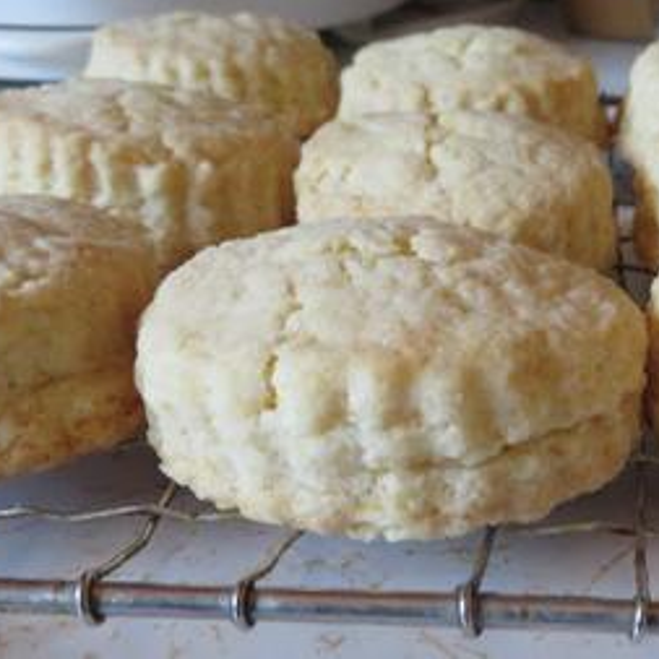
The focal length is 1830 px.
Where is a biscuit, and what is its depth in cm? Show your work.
Position in the image: (392, 376)
Opposite edges: (141, 371), (642, 381)
Size in the image = √((642 - 141)² + (381 - 371)²) = 501 px
True size ≈ 6.4 cm
Distance = focal length × true size / size in the image = 1830 × 6.4 / 501 = 23.4 cm
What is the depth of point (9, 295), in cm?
24.2
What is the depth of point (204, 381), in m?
0.232
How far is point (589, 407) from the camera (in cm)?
24.0
